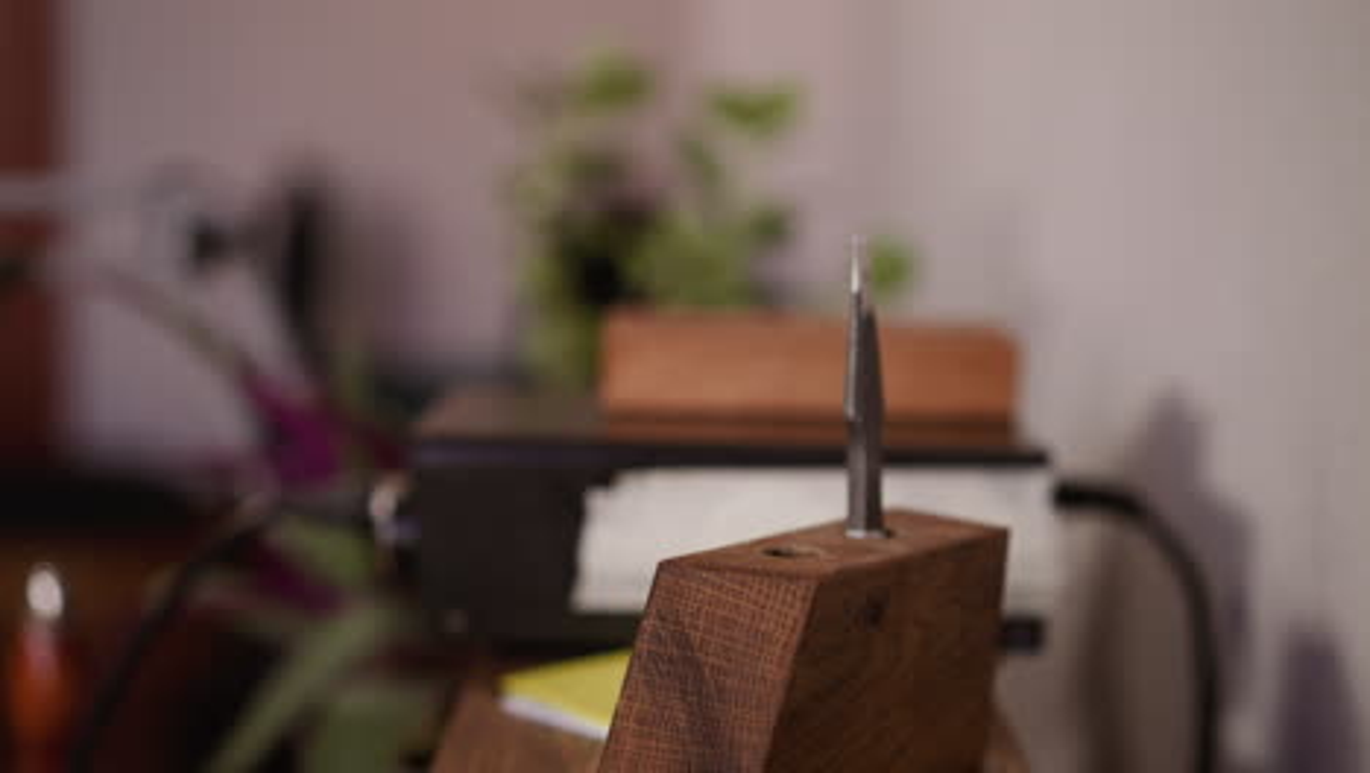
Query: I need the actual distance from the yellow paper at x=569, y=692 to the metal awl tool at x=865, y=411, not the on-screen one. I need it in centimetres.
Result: About 15.4 centimetres.
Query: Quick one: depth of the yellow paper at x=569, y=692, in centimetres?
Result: Looks like 69.0 centimetres.
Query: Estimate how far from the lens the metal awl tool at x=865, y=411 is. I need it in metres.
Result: I'd say 0.612 metres.
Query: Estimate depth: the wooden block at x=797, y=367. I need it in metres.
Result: Roughly 0.784 metres.
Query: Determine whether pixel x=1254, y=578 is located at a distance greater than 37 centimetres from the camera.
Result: yes
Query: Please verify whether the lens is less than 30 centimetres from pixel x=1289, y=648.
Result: no
